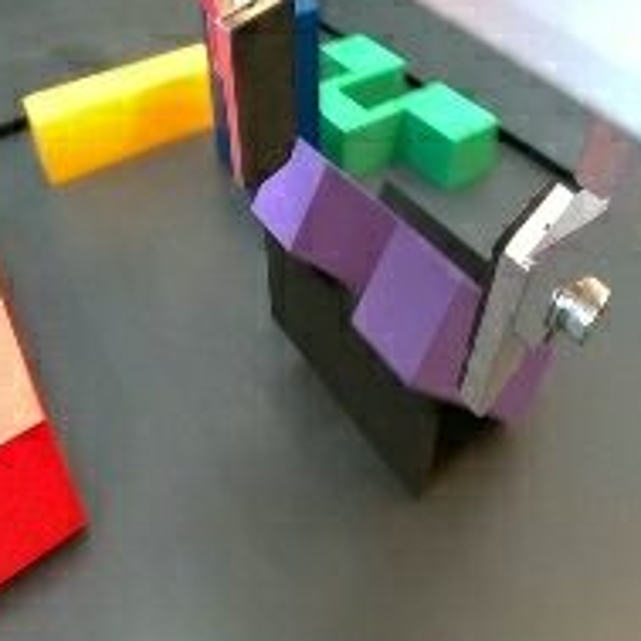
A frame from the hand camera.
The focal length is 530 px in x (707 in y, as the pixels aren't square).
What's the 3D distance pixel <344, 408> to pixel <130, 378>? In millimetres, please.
It's about 110 millimetres.
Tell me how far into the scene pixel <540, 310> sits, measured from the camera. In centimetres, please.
It's roughly 11.6 centimetres from the lens.
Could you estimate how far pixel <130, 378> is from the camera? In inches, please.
Close to 10.7 inches.
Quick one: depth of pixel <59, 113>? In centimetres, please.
The camera is 37.3 centimetres from pixel <59, 113>.
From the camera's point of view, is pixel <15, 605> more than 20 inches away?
nope
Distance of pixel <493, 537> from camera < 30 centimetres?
yep
